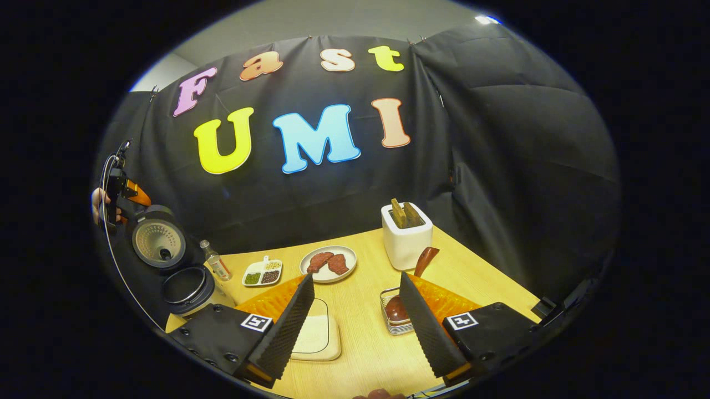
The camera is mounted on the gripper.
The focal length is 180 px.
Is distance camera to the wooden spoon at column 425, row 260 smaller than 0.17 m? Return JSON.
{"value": false}
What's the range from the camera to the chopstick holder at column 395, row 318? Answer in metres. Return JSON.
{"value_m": 0.272}
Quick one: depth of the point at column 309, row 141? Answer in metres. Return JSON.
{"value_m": 0.717}
